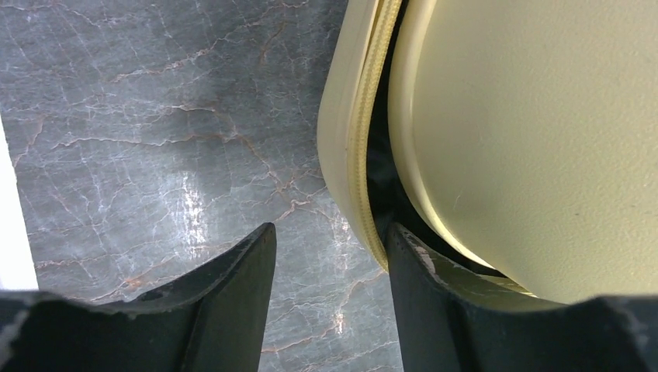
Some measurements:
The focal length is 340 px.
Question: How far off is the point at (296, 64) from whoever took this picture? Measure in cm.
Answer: about 22.5 centimeters

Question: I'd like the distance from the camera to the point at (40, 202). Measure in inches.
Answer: about 7.9 inches

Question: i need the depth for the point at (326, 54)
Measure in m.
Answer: about 0.229 meters

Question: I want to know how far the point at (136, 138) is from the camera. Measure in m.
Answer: about 0.207 meters

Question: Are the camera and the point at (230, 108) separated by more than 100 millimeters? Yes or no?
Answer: yes

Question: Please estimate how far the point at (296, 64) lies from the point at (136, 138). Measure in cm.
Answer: about 11.2 centimeters

